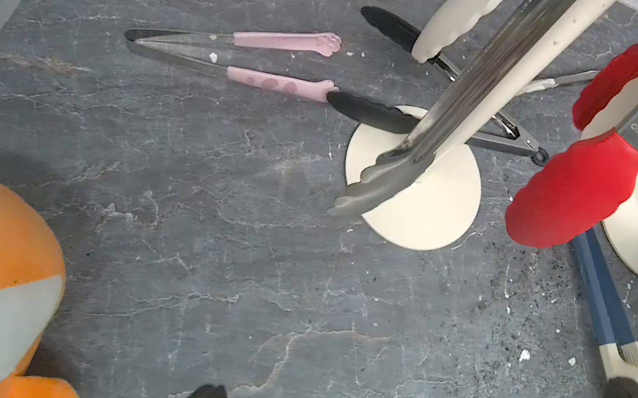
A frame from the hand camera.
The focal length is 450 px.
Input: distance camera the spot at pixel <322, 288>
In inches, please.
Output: 15 in
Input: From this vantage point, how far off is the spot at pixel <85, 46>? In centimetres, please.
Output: 41 cm
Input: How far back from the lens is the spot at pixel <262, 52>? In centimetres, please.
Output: 44 cm
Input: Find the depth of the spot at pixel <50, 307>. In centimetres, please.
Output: 30 cm
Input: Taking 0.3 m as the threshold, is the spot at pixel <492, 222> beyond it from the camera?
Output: Yes
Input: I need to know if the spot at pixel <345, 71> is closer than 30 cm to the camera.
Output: No
